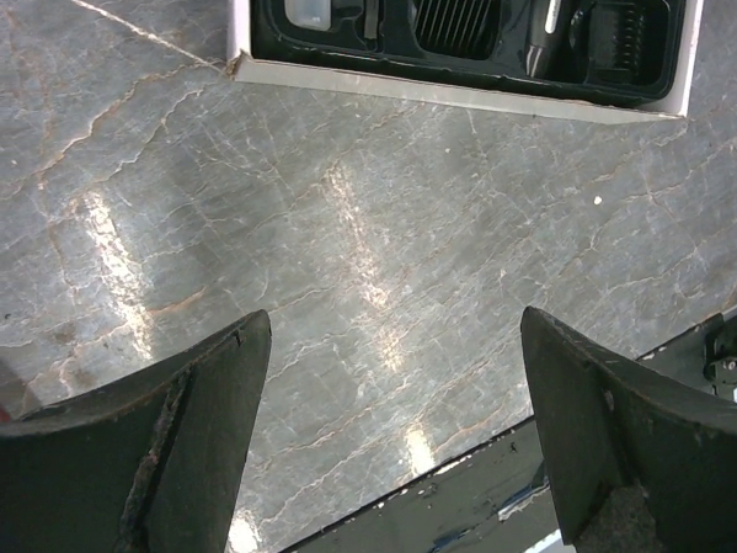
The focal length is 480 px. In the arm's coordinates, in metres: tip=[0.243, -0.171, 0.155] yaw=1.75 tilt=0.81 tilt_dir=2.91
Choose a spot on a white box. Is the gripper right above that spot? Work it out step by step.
White box: at (250, 69)
Spot straight below the gripper: (301, 255)
Error right in the image ≈ -0.028 m
Error up in the image ≈ 0.094 m
Image right, in the arm's axes = (cos(yaw), sin(yaw)) = (cos(1.75), sin(1.75)) = (-0.178, 0.984)
Image up, in the arm's axes = (-sin(yaw), cos(yaw)) = (-0.984, -0.178)
Move = error right * image right + error up * image up = -0.028 * (-0.178, 0.984) + 0.094 * (-0.984, -0.178) = (-0.088, -0.044) m
Target = tip + move = (0.243, -0.171) + (-0.088, -0.044) = (0.155, -0.215) m
Length of the move = sqrt((-0.088)^2 + (-0.044)^2) = 0.098 m
Lined up (within 0.02 m)? 0.098 >= 0.02, so no
